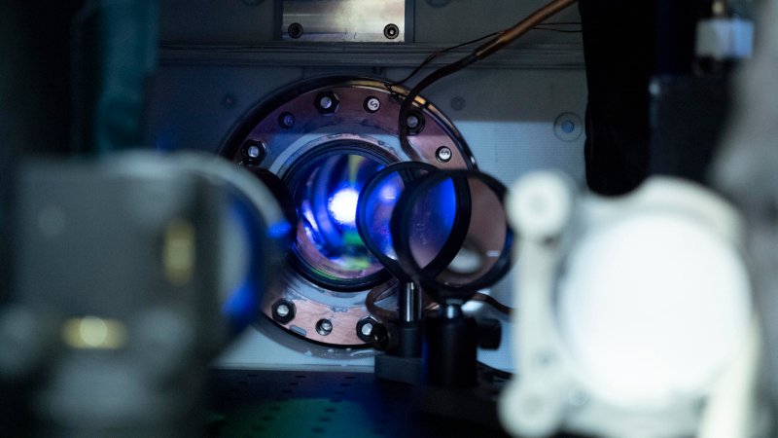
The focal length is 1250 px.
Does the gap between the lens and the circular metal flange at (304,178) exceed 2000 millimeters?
No.

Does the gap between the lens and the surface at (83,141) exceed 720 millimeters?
No.

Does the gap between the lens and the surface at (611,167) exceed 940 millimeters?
No.

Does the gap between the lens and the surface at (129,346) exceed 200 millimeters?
Yes.

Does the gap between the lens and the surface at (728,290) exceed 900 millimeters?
No.

